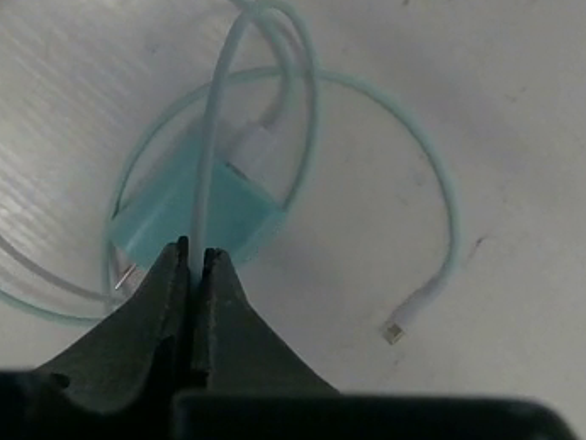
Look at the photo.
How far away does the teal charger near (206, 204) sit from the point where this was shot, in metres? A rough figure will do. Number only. 0.21
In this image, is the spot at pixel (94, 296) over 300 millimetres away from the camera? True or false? False
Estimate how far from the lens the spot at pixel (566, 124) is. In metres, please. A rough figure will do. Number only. 0.26
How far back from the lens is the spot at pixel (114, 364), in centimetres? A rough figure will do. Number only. 8
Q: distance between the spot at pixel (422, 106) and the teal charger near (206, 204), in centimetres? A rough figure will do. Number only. 9
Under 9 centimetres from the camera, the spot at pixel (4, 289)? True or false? False
